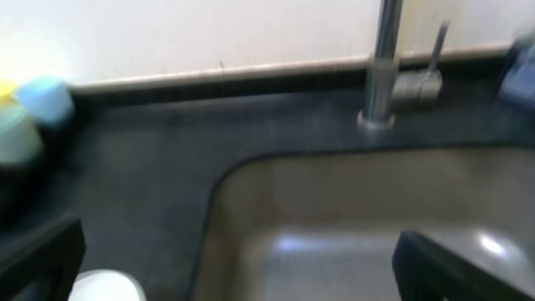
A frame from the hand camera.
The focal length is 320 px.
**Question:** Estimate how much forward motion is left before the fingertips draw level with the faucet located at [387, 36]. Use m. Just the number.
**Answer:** 0.33

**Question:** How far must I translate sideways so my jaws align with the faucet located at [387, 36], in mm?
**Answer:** 175 to the right

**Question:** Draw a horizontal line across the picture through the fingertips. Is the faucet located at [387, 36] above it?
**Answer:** yes

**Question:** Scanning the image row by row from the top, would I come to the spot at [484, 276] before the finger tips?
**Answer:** no

